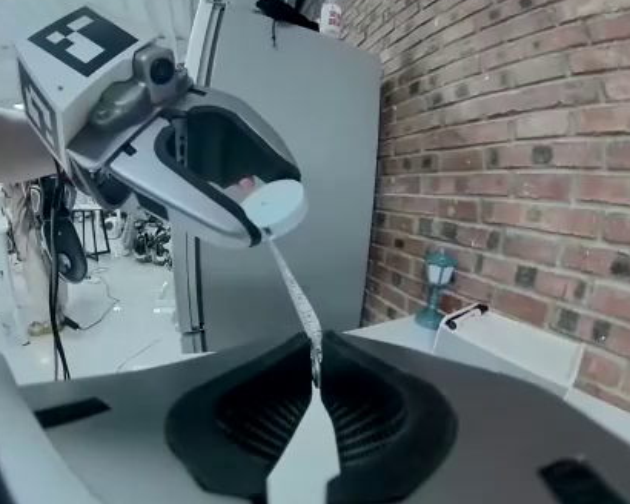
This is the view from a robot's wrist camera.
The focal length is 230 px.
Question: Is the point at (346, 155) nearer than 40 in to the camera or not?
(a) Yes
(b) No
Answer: a

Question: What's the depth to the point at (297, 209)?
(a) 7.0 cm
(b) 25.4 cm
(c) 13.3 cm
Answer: c

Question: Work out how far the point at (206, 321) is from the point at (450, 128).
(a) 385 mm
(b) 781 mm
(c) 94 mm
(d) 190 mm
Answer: b

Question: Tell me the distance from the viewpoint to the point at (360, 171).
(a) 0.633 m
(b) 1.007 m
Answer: a

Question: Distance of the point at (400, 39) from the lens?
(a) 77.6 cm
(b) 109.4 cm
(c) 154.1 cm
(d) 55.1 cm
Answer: d

